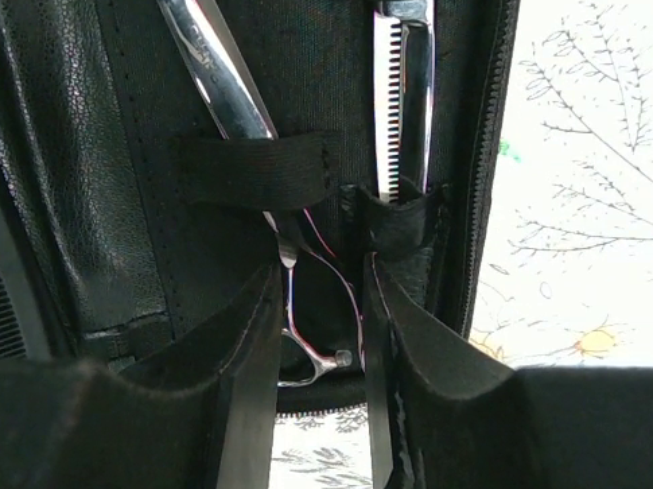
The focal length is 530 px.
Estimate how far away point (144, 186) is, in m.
0.131
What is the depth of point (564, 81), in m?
0.132
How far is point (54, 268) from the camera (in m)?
0.137
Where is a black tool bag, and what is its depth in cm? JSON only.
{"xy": [82, 225], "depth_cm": 13.3}
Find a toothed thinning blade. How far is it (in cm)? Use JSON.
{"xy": [388, 28], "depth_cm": 11.3}
